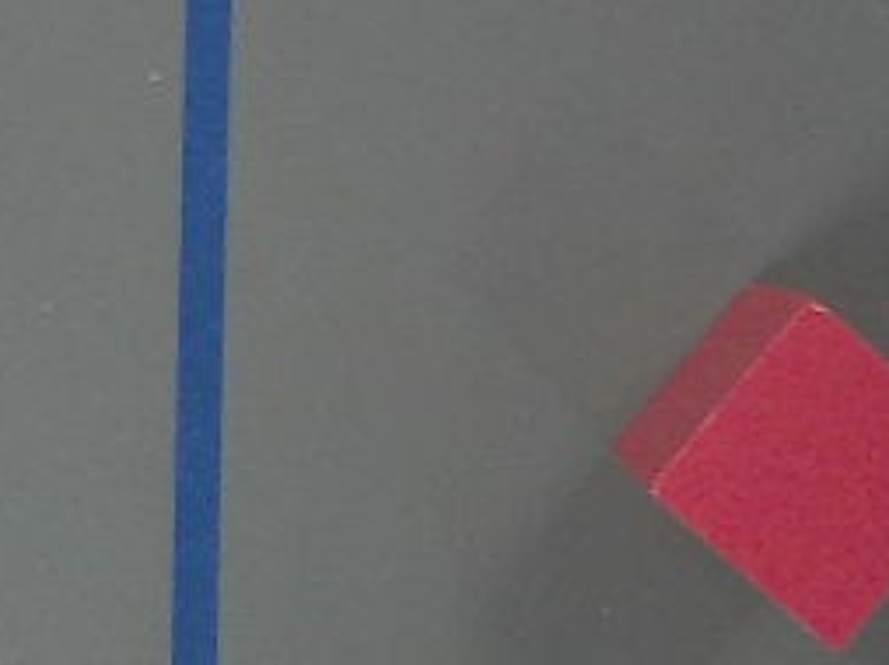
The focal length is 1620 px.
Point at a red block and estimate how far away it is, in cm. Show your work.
Position in the image: (792, 446)
Endpoints: (721, 555), (883, 363)
Apparent span = √((883 - 721)² + (555 - 363)²) = 251 px
Actual span ≈ 4.9 cm
Depth = focal length · actual span / apparent span = 1620 · 4.9 / 251 = 31.6 cm
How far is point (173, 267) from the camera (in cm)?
35.6
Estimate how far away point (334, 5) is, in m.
0.361
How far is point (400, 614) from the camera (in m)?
0.358
